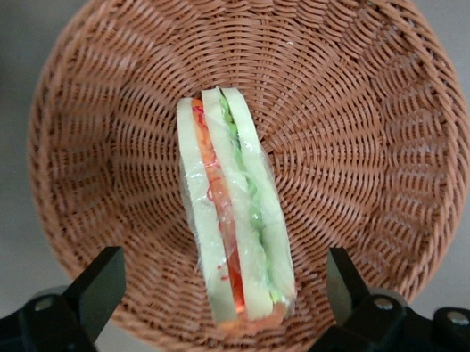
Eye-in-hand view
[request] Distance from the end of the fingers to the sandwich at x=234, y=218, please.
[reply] 3 cm
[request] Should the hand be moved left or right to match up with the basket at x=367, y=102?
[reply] right
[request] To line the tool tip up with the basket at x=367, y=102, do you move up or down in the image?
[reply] up
